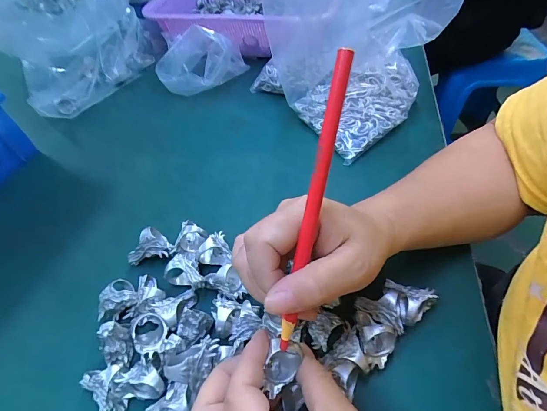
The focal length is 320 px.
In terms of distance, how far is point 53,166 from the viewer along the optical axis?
43.1 centimetres

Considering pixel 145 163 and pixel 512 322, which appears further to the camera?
pixel 145 163

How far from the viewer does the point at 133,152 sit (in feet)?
1.425

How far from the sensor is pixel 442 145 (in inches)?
14.37

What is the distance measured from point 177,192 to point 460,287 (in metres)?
0.300

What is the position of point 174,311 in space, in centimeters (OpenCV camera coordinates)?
(-7.8, 8.3, 27.1)

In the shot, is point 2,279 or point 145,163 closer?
point 2,279

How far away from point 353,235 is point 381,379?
12.3 centimetres

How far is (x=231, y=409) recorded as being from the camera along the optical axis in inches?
6.73

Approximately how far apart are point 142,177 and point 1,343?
0.642 ft

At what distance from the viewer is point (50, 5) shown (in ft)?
2.400

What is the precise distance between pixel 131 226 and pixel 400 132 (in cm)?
33.0

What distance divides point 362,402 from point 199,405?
0.118m

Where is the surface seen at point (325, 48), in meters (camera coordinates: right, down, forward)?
(0.072, -0.217, 0.422)

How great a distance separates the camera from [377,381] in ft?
0.790

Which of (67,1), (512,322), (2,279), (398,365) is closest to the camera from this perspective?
(512,322)

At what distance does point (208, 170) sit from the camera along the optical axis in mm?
396

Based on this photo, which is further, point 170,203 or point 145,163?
point 145,163

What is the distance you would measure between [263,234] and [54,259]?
0.274 meters

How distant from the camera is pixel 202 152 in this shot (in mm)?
411

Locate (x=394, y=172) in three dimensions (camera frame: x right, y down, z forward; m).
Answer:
(0.137, -0.038, 0.354)

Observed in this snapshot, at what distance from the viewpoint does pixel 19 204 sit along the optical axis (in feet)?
1.281

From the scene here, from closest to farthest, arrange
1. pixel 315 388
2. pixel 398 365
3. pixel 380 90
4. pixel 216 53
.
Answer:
pixel 315 388 < pixel 398 365 < pixel 380 90 < pixel 216 53
